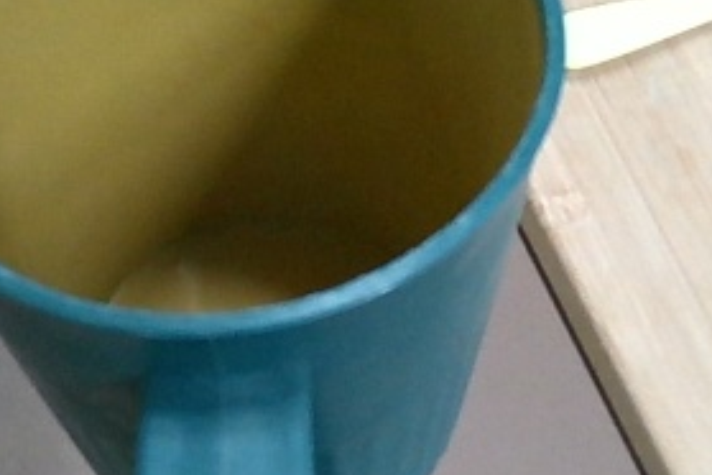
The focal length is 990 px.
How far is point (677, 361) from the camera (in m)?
0.34
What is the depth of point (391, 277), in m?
0.10
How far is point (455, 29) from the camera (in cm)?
14.1
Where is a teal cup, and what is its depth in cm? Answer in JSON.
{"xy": [213, 82], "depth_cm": 17.3}
